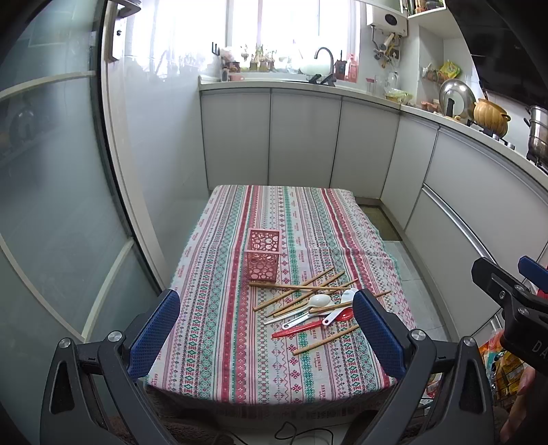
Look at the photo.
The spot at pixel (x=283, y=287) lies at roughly nineteen inches from the camera.
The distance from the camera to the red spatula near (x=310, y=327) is sixteen inches.
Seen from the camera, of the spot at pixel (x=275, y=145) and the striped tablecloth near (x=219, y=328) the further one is the spot at pixel (x=275, y=145).
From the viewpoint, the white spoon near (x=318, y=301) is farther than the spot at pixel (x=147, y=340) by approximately fourteen inches.
